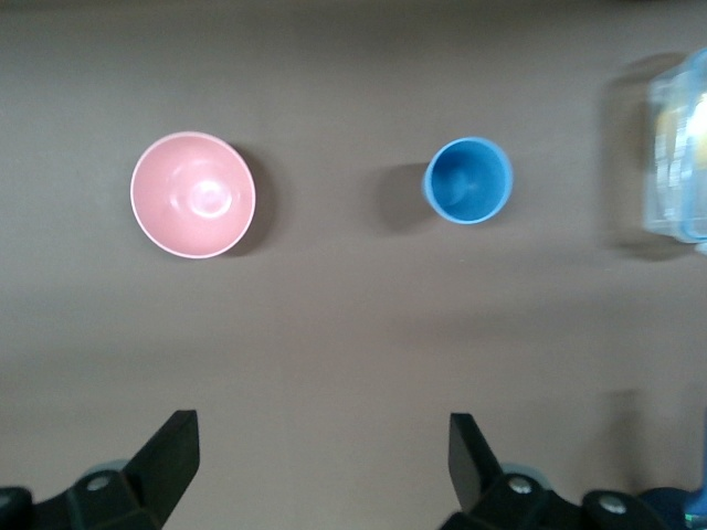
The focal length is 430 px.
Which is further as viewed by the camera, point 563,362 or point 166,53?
point 563,362

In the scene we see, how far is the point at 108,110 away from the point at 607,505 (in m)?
0.587

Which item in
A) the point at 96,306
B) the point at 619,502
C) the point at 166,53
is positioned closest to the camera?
the point at 619,502

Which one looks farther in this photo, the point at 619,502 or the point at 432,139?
the point at 432,139

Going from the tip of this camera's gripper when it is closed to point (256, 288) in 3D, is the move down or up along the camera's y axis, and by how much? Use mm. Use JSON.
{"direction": "up", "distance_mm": 32}

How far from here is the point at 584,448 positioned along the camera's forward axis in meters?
0.582

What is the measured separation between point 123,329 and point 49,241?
0.460 ft

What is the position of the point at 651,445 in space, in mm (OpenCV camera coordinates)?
(406, 246, 583)

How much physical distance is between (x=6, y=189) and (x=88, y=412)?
0.980 feet

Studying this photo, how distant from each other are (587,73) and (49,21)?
63.0cm

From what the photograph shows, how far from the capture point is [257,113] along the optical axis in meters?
0.506

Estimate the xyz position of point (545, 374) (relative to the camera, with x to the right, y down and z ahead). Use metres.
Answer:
(0.250, 0.143, 0.563)

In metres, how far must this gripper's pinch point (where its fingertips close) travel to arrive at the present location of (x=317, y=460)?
0.462

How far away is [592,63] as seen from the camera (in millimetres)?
504

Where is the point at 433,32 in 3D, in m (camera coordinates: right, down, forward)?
(0.090, -0.274, 0.496)

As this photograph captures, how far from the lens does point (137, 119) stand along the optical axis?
0.504 metres

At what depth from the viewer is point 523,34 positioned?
1.634 ft

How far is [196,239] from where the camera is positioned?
497 mm

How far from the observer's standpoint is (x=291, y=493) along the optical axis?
0.583m

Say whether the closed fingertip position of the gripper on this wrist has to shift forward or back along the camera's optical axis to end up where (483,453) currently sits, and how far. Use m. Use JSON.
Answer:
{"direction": "back", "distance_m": 0.044}

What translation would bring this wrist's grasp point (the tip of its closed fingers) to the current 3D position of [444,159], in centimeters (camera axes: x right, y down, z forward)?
(11.1, -18.2, 32.2)

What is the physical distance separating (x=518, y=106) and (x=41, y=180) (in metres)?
0.583

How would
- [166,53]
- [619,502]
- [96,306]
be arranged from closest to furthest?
[619,502] < [166,53] < [96,306]

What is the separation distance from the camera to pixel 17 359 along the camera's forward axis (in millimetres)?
546

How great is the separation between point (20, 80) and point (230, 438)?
1.662ft

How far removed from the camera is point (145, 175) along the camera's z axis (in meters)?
0.465
